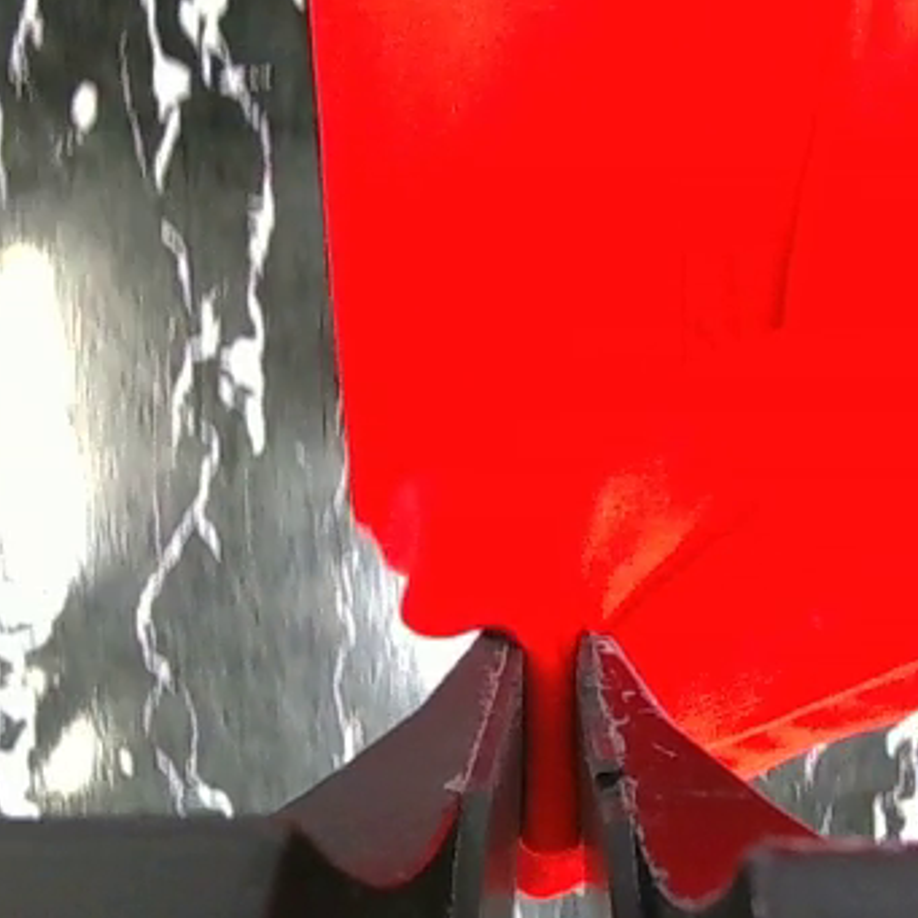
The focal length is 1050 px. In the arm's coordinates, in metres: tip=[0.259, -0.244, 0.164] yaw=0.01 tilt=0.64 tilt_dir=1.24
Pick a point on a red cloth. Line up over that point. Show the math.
Red cloth: at (760, 195)
Spot straight below the gripper: (432, 456)
Gap right in the picture ≈ 0.088 m
Gap up in the picture ≈ 0.068 m
Picture right, in the arm's axes = (cos(yaw), sin(yaw)) = (cos(0.01), sin(0.01)) = (1.000, 0.010)
Picture up, in the arm's axes = (-sin(yaw), cos(yaw)) = (-0.010, 1.000)
Move = gap right × picture right + gap up × picture up = 0.088 × (1.000, 0.010) + 0.068 × (-0.010, 1.000) = (0.087, 0.069) m
New position = tip + move = (0.259, -0.244) + (0.087, 0.069) = (0.346, -0.175) m
Distance to move = √(0.087² + 0.069²) = 0.111 m
Lined up before moving (within 0.02 m)? 0.111 ≥ 0.02, so no
